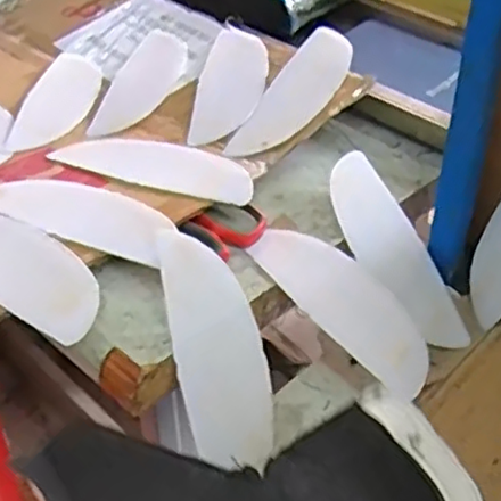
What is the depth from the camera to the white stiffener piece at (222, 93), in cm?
79.0
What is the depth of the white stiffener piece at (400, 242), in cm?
66.6
